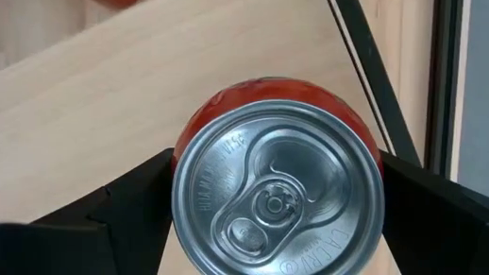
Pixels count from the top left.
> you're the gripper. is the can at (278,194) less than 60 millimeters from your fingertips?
yes
